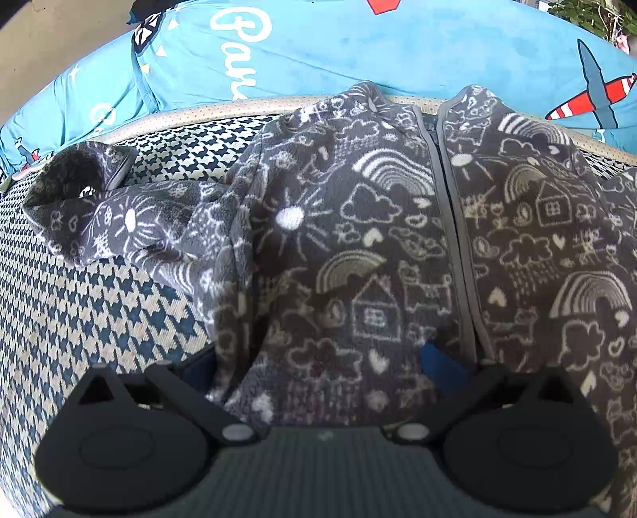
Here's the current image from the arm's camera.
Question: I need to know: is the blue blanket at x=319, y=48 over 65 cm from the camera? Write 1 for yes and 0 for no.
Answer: 0

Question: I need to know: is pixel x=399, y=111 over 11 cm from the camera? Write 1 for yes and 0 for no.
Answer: 1

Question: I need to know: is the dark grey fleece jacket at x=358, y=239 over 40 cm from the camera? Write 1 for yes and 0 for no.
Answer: 0

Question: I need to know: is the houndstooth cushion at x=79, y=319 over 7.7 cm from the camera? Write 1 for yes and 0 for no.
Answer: 1

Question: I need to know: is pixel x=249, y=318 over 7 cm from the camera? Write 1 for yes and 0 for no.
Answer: 1

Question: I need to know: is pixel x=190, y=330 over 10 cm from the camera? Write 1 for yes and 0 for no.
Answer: 1

